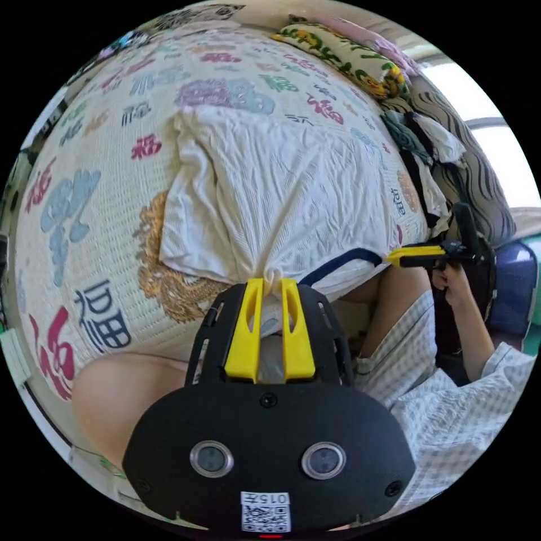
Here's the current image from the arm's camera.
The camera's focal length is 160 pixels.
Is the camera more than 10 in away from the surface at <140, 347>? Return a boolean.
False

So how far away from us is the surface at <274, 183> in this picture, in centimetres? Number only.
17.6

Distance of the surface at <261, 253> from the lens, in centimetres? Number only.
16.6

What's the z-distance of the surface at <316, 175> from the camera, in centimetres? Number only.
20.2

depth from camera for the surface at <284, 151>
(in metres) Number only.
0.184

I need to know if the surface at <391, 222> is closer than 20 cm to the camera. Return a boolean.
False

